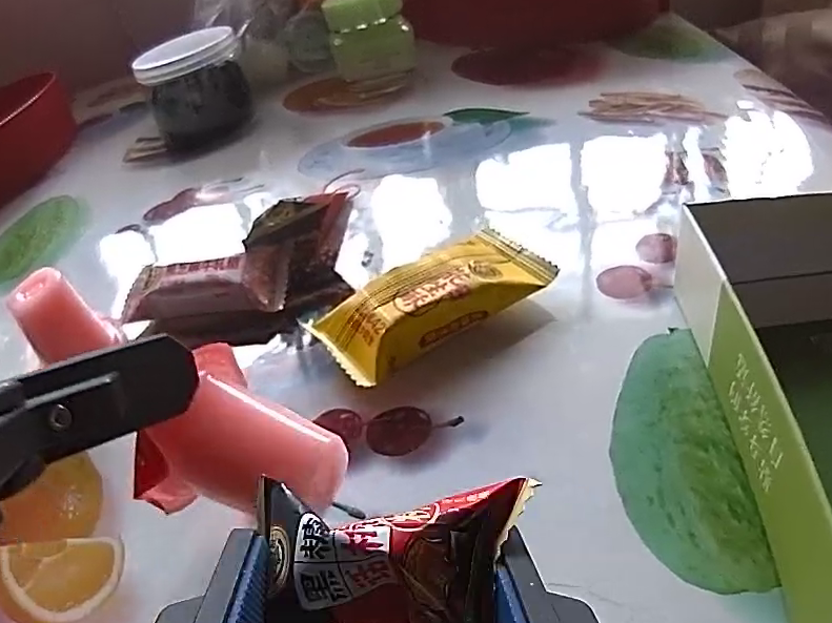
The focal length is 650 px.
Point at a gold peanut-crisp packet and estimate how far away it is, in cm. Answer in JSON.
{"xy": [408, 310], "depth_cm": 19.8}
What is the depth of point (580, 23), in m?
0.38
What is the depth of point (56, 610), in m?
0.17
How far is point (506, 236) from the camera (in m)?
0.23
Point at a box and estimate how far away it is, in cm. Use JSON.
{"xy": [765, 267], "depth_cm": 19.1}
